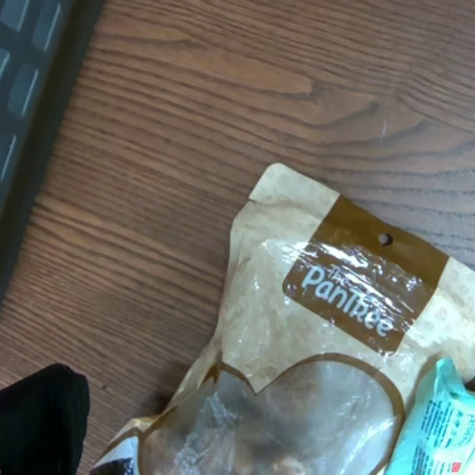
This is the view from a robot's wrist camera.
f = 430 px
On a mirror-reversed display of this view, which side of the tan Panitee pouch at pixel 352,305 would the teal packet at pixel 446,443 show up on, left or right?
Answer:
Left
When shrinking the frame from the right edge only, which survives the crop longest, the teal packet at pixel 446,443 or the tan Panitee pouch at pixel 352,305?
Answer:
The tan Panitee pouch
